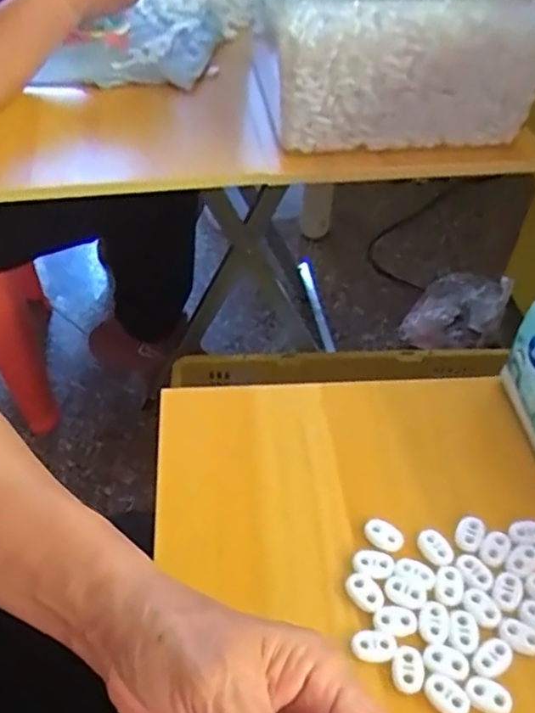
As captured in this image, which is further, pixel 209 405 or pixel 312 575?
pixel 209 405

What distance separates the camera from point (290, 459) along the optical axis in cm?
40.5

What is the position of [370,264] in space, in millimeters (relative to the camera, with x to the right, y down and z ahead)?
(220, -191, 1404)

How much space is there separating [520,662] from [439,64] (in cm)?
55.8

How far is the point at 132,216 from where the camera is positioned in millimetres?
1032

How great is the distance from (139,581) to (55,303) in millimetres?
1155

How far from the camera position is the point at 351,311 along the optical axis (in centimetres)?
131.5

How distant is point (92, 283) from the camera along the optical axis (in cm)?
134.1

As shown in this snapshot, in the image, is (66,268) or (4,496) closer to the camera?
(4,496)

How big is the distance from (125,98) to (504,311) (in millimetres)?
832

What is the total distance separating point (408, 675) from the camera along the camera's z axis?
0.991 feet

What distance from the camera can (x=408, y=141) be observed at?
661 mm

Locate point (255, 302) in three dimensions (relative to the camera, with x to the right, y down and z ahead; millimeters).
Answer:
(-22, -92, 1160)

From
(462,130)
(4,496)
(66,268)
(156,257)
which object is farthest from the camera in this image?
(66,268)

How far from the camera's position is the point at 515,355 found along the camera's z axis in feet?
1.391

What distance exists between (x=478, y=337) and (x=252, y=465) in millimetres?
853

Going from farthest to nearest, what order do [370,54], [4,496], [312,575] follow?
[370,54]
[312,575]
[4,496]

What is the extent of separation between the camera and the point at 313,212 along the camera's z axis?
1426 mm

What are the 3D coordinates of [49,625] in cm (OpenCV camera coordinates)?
(-10.0, 12.4, 28.3)

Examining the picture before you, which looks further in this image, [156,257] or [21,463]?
[156,257]

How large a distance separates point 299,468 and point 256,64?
0.571 metres

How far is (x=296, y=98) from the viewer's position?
2.073 ft

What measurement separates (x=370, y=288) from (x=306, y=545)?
3.584ft
